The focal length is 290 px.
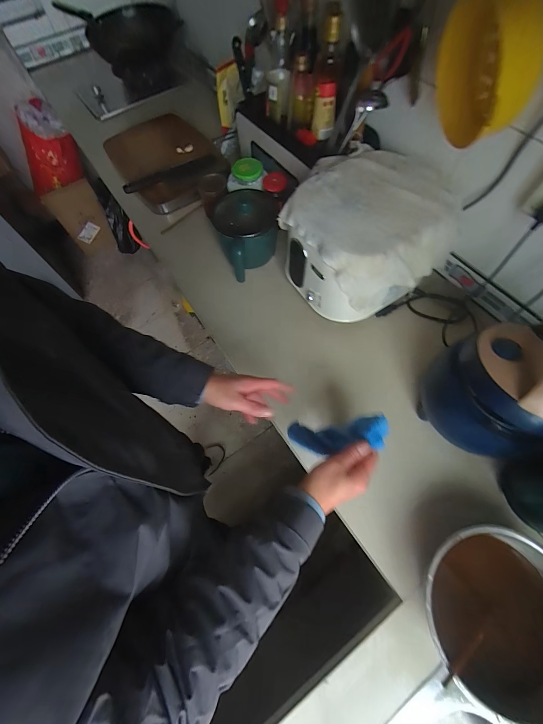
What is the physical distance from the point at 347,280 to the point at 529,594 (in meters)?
0.573

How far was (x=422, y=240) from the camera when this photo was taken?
0.539 m

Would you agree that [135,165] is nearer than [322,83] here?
No

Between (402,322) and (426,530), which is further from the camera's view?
(402,322)

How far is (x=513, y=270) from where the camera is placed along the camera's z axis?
0.596m

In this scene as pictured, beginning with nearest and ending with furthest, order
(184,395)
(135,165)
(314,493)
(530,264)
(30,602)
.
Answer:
(30,602)
(314,493)
(184,395)
(530,264)
(135,165)

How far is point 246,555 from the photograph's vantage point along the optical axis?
327 mm

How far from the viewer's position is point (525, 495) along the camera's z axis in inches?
17.35

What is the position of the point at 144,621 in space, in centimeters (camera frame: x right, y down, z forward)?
(-12.3, 25.0, 28.3)

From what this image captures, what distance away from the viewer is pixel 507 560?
0.476 meters

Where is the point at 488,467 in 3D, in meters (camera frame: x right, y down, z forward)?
(0.413, 0.200, 0.559)

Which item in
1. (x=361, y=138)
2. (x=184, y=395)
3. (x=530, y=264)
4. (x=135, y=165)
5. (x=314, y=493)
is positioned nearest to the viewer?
(x=314, y=493)

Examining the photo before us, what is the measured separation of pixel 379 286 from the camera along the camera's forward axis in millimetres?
568

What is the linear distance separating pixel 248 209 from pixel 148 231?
1.574 feet

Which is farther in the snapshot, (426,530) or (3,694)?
(426,530)

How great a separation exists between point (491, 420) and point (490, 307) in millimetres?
365

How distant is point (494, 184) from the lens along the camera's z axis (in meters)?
0.556

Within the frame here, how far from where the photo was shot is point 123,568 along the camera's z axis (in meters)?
0.215

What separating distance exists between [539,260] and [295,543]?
66.2 centimetres

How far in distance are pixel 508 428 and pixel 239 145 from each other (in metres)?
0.949

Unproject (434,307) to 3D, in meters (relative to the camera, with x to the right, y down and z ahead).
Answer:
(0.392, -0.130, 0.708)

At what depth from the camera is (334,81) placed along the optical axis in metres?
0.576

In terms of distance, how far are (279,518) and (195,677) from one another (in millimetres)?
155
